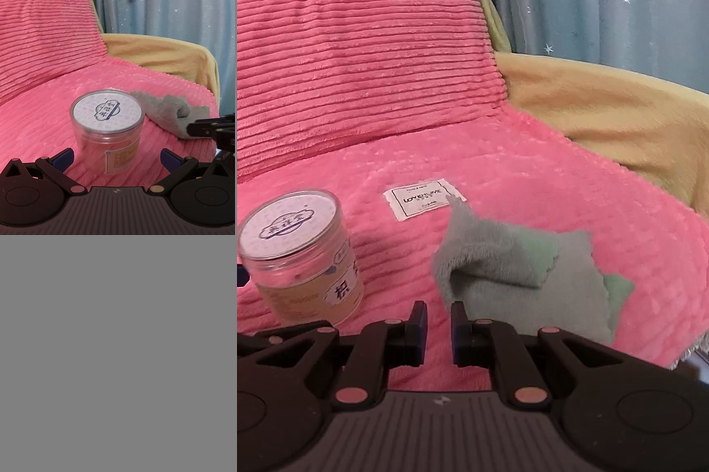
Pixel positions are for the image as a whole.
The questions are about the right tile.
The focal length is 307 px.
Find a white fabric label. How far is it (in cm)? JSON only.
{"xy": [424, 198], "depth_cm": 35.9}
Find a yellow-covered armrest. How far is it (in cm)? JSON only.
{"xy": [634, 122], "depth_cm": 38.1}
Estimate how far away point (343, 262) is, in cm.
20.3
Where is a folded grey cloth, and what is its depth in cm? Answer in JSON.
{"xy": [524, 276], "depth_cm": 21.3}
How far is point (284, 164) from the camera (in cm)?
48.8
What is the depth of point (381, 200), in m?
0.360
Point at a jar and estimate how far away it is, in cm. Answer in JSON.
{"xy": [301, 253], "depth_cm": 17.1}
